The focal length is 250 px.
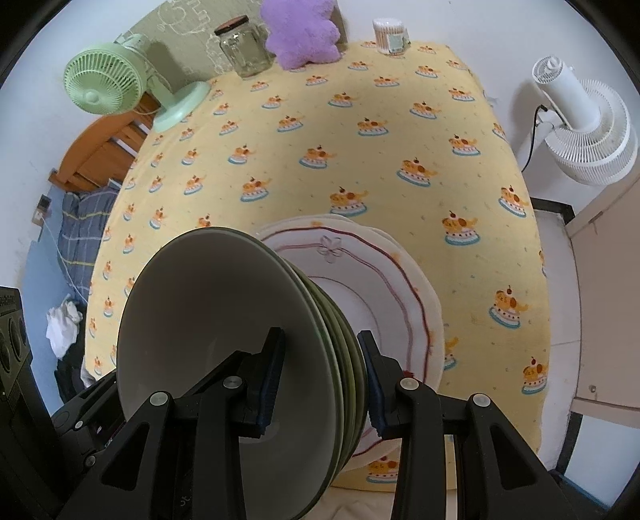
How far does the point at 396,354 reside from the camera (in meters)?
0.158

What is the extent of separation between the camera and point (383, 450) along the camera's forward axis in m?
0.135

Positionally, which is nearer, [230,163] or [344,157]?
[344,157]

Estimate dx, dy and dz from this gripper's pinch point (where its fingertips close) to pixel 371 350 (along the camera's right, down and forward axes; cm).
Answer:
(2.1, -0.5, -3.1)

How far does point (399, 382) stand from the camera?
0.076 metres

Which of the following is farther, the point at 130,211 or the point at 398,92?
the point at 130,211

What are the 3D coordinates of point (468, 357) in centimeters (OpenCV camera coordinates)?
(13.0, 7.2, 17.6)

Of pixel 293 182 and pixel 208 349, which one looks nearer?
pixel 208 349

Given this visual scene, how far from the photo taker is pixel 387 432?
2.49 inches

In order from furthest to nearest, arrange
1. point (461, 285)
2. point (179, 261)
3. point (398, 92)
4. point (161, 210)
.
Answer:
1. point (161, 210)
2. point (398, 92)
3. point (461, 285)
4. point (179, 261)

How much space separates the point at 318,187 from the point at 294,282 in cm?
20.2

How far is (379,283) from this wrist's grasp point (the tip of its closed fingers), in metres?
0.067

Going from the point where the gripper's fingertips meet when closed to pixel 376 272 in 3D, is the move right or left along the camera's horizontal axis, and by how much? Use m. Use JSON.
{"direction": "right", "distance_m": 0.040}

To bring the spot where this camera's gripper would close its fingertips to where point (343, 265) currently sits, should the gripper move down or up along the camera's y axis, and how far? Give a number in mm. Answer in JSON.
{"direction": "up", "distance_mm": 43}

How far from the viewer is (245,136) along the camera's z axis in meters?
0.315

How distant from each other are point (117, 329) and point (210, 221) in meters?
0.244

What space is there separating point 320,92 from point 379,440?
0.428 m

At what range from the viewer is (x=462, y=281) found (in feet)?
0.637

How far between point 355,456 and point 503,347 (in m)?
0.156

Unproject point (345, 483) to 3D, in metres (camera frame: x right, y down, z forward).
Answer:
(0.025, 0.196, 0.168)

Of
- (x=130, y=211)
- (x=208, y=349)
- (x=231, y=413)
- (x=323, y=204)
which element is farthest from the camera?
(x=130, y=211)

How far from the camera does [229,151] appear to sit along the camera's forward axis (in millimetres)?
315

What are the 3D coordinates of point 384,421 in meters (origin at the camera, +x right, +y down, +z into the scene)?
(0.021, 0.045, 0.065)

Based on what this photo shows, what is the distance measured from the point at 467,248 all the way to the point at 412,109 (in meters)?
0.203

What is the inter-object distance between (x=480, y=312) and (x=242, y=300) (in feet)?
0.635

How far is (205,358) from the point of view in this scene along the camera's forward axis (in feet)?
0.418

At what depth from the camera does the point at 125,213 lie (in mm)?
360
